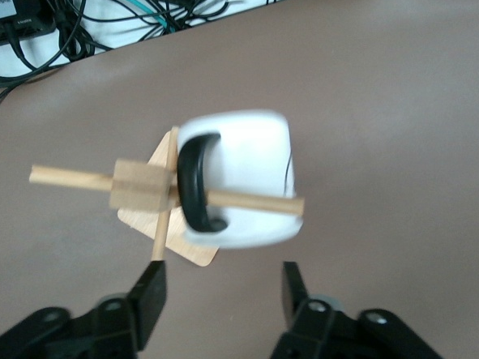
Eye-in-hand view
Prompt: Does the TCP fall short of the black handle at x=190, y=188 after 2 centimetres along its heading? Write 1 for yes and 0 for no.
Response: 0

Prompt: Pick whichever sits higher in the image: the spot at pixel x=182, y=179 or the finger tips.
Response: the spot at pixel x=182, y=179

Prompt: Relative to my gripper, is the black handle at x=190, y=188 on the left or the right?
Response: left

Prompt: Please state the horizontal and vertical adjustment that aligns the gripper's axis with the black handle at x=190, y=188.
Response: left 1.8 centimetres, then up 5.1 centimetres

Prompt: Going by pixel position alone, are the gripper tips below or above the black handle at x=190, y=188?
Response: below

